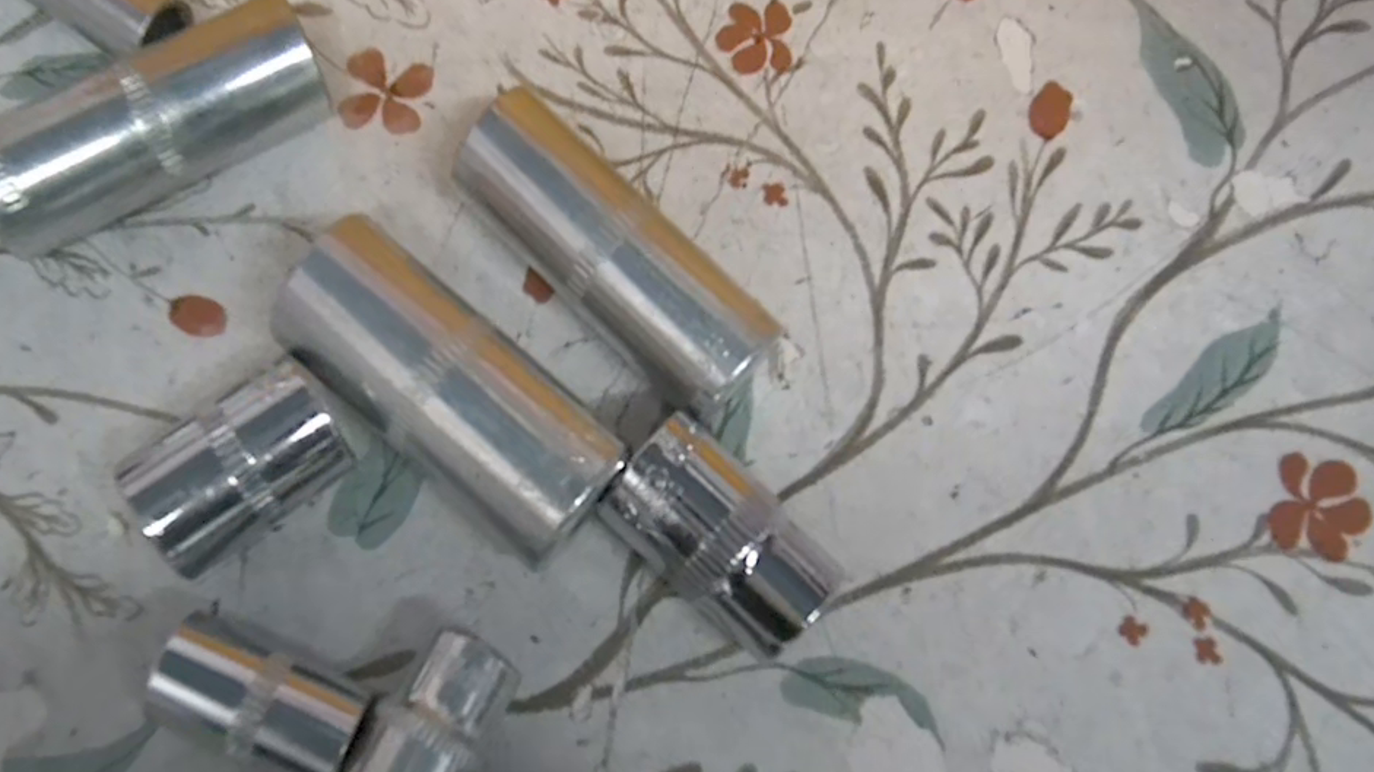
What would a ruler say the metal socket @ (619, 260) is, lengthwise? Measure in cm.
5

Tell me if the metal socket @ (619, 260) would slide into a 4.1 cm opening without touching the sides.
Yes.

